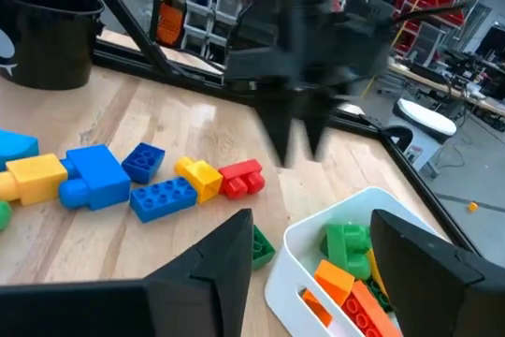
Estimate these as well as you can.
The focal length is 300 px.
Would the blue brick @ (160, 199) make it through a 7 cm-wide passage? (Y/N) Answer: Y.
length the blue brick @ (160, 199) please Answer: 6.5 cm, roughly.
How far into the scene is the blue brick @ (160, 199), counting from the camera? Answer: It's about 31.9 cm away.
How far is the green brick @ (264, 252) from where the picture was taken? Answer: 33.0 cm.
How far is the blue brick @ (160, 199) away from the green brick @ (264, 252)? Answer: My estimate is 12.4 cm.
